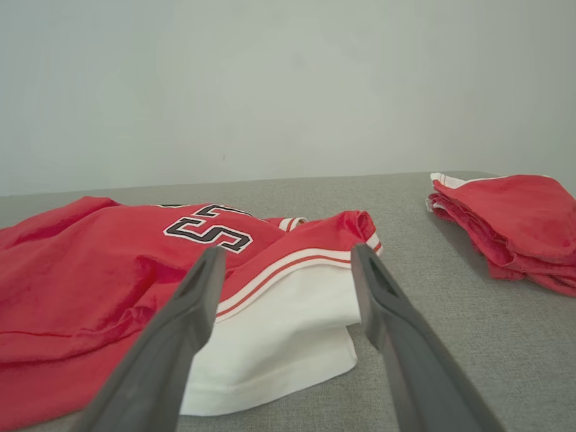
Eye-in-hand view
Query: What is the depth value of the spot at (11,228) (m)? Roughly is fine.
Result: 0.33 meters
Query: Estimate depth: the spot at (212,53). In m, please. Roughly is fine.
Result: 0.58 meters
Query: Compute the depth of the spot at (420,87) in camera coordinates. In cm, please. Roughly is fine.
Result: 60 centimeters
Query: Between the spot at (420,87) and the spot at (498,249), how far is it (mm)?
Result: 449 millimeters
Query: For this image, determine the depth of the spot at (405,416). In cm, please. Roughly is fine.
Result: 6 centimeters
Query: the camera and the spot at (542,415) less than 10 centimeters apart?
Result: No
